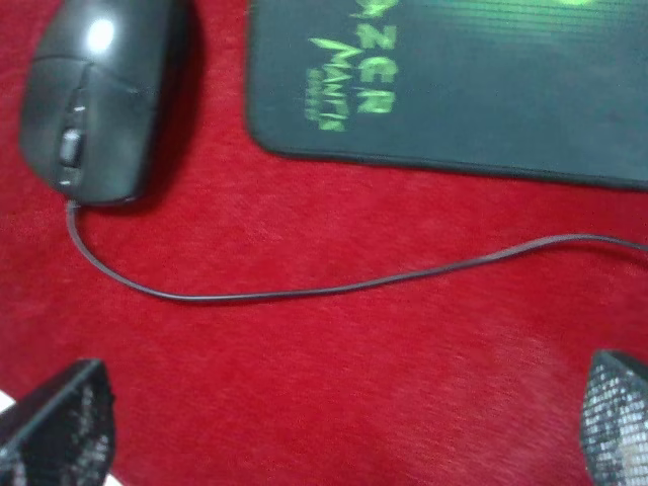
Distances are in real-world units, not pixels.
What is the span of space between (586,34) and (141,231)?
224 millimetres

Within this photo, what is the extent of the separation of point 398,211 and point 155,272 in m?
0.118

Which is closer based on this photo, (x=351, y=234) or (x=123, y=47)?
(x=123, y=47)

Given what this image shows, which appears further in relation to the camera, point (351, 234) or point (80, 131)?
point (351, 234)

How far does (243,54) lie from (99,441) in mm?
213

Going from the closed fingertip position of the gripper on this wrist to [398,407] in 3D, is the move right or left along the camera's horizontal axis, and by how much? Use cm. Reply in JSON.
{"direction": "right", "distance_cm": 3.1}

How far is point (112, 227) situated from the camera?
28.9cm

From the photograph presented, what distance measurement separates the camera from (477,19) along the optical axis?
28.0 cm

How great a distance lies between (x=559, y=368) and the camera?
0.287m

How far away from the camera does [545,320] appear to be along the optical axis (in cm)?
28.6

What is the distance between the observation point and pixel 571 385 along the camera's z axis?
28.7 cm

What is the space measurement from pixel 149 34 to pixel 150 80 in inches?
0.73

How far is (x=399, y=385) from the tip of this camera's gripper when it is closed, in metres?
0.175

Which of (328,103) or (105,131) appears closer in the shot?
(105,131)

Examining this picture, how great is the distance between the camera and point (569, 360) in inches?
11.28

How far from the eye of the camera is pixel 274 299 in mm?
288

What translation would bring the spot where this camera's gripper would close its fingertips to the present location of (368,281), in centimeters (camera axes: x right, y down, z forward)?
(1.7, -1.4, 16.6)

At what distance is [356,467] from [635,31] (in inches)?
9.36

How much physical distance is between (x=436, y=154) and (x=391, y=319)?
0.261 ft

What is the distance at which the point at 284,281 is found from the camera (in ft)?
0.945

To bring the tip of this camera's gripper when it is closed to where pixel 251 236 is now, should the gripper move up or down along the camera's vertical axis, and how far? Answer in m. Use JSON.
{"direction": "up", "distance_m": 0.036}

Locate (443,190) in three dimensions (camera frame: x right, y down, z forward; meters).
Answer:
(0.057, -0.026, 0.285)

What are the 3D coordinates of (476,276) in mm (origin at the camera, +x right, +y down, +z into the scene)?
(72, 14, 286)

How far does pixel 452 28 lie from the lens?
28.0 cm

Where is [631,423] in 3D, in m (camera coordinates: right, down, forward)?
(0.051, 0.029, 0.102)
